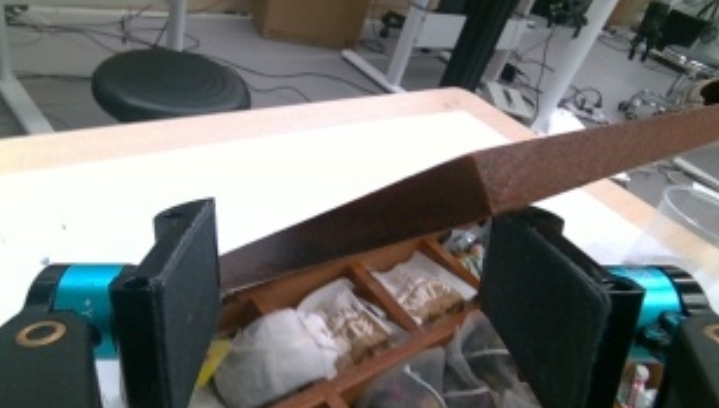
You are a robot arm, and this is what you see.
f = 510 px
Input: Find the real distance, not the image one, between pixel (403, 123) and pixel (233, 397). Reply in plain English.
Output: I'd say 43.2 centimeters.
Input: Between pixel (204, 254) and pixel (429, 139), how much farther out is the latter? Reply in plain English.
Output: Estimated 48.2 centimeters.
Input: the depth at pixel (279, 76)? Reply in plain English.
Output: Somewhere near 226.9 centimeters.
